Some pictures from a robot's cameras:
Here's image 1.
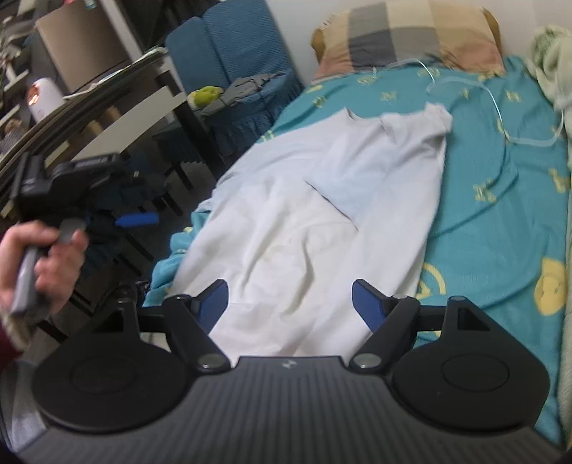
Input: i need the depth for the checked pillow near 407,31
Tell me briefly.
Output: It's 70.0 cm away.
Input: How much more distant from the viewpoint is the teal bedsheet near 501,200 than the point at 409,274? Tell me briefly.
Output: It's 5.0 cm farther away.
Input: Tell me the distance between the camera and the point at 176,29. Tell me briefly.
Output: The point at 176,29 sits about 114.6 cm away.
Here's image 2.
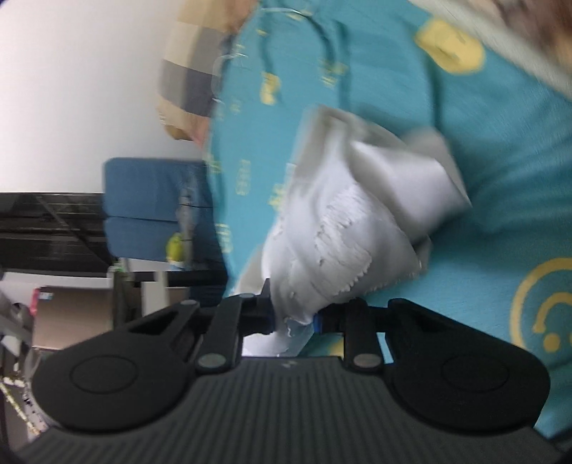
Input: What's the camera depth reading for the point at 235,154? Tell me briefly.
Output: Its depth is about 64.3 cm.
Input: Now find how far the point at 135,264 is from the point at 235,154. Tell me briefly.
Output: 159.2 cm
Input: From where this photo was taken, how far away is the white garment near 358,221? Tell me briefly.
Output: Around 9.2 cm.
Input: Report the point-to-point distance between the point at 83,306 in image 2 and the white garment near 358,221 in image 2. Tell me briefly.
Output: Approximately 239.1 cm.
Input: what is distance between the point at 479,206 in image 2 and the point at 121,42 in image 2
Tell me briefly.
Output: They're about 138.5 cm apart.
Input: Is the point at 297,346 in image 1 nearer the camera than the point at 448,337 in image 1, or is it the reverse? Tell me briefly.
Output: Pretty sure it's the point at 448,337 in image 1.
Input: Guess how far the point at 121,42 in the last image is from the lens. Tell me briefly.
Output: Maybe 81.2 cm.
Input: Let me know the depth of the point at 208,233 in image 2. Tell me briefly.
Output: 120.1 cm from the camera.
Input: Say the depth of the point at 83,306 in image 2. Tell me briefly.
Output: I'd estimate 160.5 cm.
